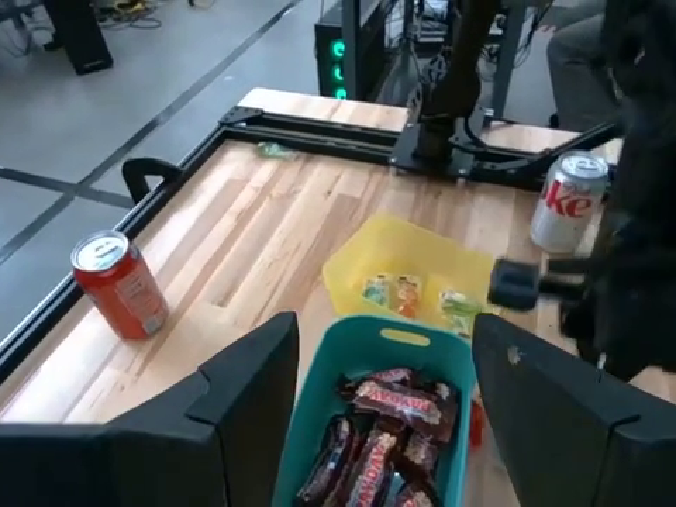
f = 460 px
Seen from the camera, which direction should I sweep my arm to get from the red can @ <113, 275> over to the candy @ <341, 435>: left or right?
Right
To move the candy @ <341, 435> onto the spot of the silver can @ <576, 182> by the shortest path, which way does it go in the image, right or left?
Right
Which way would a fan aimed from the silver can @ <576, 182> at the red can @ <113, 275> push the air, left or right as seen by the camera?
Left
